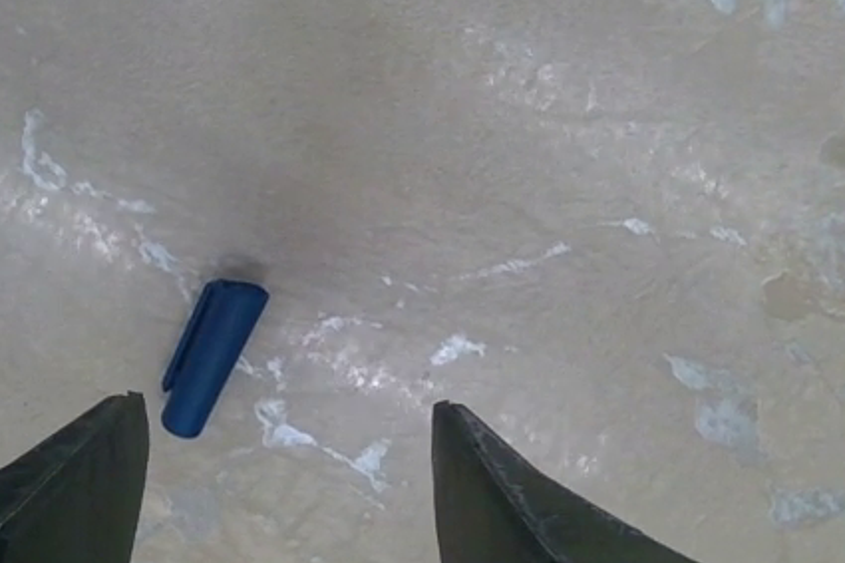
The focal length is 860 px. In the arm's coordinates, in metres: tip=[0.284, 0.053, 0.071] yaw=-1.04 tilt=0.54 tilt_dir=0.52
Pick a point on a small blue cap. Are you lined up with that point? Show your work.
Small blue cap: at (213, 357)
Going straight down, the gripper lands at: (295, 304)
Offset right in the picture ~ -0.019 m
Offset up in the picture ~ -0.011 m
Picture right, in the arm's axes = (cos(yaw), sin(yaw)) = (cos(-1.04), sin(-1.04)) = (0.506, -0.862)
Picture up, in the arm's axes = (-sin(yaw), cos(yaw)) = (0.862, 0.506)
Move = offset right * picture right + offset up * picture up = -0.019 * (0.506, -0.862) + (-0.011) * (0.862, 0.506) = (-0.019, 0.011) m
Target = tip + move = (0.284, 0.053) + (-0.019, 0.011) = (0.265, 0.064) m
Length of the move = sqrt((-0.019)**2 + 0.011**2) = 0.022 m
Lined up (within 0.02 m)? 0.022 >= 0.02, so no
